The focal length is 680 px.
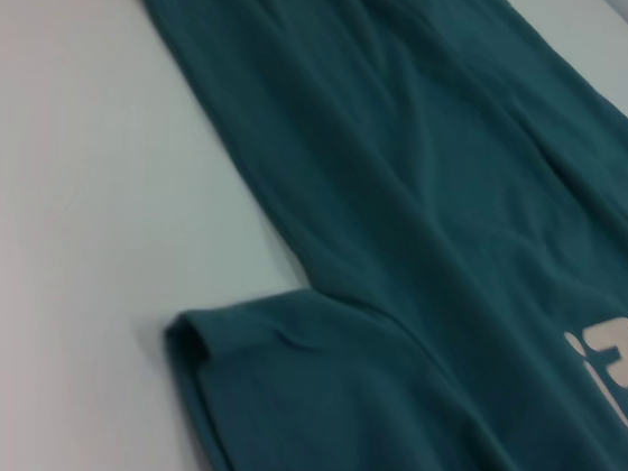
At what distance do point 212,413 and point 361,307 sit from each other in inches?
3.16

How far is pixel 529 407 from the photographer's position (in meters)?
0.28

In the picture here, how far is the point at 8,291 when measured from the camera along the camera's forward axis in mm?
210

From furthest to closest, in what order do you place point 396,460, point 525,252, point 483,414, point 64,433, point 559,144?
point 559,144 > point 525,252 > point 483,414 > point 396,460 > point 64,433

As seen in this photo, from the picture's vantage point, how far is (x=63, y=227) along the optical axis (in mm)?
236

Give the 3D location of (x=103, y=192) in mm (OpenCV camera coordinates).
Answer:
(-78, -16, 256)

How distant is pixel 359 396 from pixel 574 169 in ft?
0.95

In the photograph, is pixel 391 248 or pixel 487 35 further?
pixel 487 35

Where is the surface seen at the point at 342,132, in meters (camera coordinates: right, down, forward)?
(0.014, -0.050, 0.334)

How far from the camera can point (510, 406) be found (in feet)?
0.90

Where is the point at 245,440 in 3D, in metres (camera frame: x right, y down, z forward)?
(-0.021, 0.064, 0.213)

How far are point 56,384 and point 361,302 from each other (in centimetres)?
11.9

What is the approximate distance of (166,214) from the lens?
0.866ft

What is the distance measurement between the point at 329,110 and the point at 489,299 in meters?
0.12

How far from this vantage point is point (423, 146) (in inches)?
15.55

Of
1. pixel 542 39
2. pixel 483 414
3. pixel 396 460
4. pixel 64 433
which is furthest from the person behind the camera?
pixel 542 39

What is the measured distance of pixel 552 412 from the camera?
287mm

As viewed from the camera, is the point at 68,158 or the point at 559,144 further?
the point at 559,144

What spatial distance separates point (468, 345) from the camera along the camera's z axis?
11.21 inches

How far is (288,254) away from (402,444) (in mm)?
91

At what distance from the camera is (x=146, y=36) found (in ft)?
1.12

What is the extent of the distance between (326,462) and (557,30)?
65.8 centimetres

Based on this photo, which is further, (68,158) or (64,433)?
(68,158)
